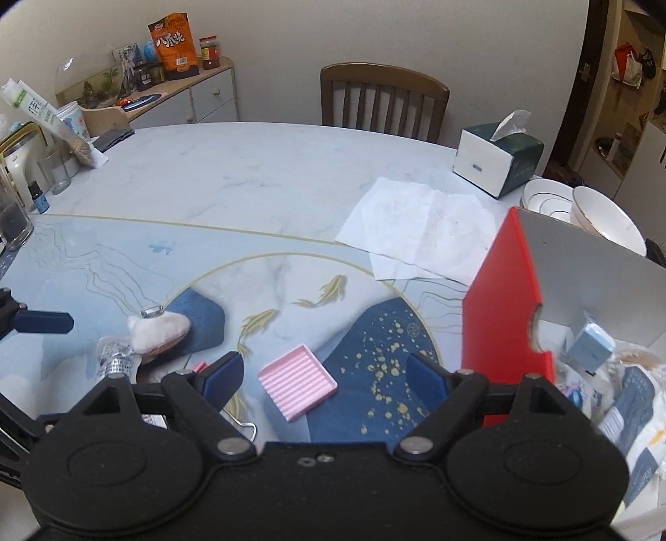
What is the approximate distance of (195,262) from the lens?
0.289m

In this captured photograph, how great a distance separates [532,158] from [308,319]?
41.7 cm

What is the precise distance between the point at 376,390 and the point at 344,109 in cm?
108.8

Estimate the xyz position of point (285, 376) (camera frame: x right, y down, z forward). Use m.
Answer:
(-0.029, 0.066, 0.214)

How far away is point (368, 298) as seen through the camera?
0.867 ft

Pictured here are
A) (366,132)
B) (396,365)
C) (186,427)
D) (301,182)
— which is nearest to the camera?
(186,427)

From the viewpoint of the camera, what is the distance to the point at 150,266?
285mm

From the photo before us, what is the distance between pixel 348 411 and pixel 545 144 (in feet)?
4.163

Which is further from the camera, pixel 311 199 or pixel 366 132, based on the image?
pixel 366 132

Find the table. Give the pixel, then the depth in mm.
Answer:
(249, 175), 393 mm

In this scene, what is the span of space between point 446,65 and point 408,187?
2.713ft

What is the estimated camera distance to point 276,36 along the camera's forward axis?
837 mm

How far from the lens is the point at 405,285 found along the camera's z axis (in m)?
0.274

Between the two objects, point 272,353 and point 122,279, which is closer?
point 272,353

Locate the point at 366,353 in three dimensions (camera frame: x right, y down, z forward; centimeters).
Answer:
(3.0, 5.3, 23.1)

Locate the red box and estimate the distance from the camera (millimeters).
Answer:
(505, 308), 164 millimeters

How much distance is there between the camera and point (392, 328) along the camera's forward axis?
9.64 inches

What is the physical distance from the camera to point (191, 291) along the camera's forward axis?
0.872 ft

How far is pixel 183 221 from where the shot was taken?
0.331 meters
